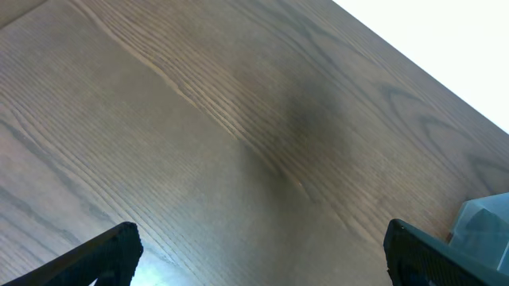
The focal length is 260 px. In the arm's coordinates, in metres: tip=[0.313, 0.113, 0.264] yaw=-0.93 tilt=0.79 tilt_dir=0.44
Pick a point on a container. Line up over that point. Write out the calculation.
Container: at (485, 222)
Going straight down, the gripper lands at: (216, 229)
Error right in the picture: about 0.382 m
Error up in the picture: about 0.010 m
Picture right, in the arm's axes = (cos(yaw), sin(yaw)) = (cos(-0.93), sin(-0.93)) = (0.598, -0.802)
Picture up, in the arm's axes = (-sin(yaw), cos(yaw)) = (0.802, 0.598)
Move = error right * picture right + error up * picture up = 0.382 * (0.598, -0.802) + 0.010 * (0.802, 0.598) = (0.236, -0.300) m
New position = tip + move = (0.313, 0.113) + (0.236, -0.300) = (0.549, -0.187) m
Length of the move = sqrt(0.236^2 + (-0.300)^2) = 0.382 m
Lined up before the move (within 0.02 m)? 0.382 >= 0.02, so no
